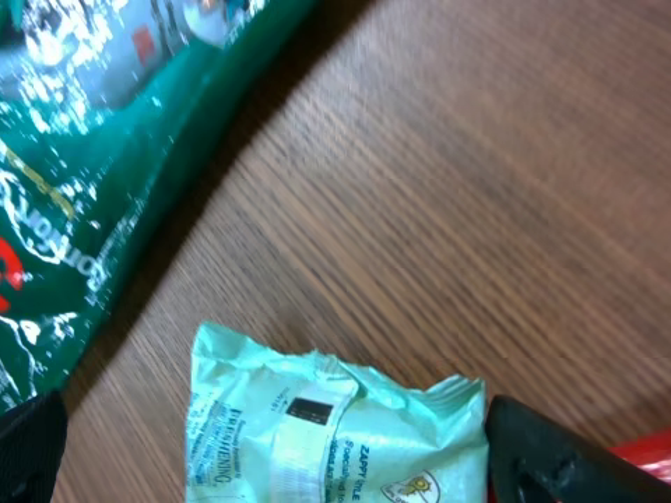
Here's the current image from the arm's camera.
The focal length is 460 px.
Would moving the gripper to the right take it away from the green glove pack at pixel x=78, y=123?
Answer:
yes
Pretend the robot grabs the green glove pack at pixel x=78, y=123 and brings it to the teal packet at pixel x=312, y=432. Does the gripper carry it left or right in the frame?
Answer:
right
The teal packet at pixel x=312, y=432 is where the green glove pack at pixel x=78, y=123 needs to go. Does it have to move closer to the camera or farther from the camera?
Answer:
closer
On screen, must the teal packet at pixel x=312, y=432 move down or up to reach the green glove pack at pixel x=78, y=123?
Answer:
up
